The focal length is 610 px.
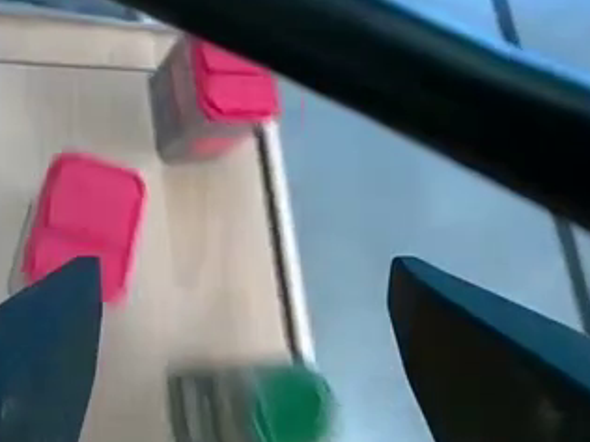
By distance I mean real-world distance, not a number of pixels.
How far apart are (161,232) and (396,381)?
1.280 meters

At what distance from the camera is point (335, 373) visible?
1.453 m

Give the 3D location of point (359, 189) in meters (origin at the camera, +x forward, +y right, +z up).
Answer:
(1.610, 0.159, 0.084)

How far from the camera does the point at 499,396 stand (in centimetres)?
8.1

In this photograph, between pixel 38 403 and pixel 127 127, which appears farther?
pixel 127 127

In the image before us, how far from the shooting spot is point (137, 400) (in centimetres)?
33.6

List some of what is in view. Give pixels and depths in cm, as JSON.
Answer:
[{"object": "green-lidded jar", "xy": [279, 407], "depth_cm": 26.4}, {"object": "red tin", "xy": [84, 221], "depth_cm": 25.9}]

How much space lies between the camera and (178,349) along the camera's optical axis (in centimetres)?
35.4

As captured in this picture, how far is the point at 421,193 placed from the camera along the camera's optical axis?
1719mm

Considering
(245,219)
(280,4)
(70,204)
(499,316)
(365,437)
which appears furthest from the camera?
(365,437)

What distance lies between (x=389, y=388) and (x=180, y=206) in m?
1.256

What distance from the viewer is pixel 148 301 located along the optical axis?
35.2 centimetres

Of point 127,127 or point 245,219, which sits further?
point 245,219

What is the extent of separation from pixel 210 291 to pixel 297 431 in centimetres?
12.9

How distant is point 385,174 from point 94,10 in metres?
1.308

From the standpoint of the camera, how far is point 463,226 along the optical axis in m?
1.763

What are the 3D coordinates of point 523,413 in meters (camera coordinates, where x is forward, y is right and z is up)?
(0.076, 0.026, -0.022)

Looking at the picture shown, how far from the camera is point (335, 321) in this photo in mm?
1488
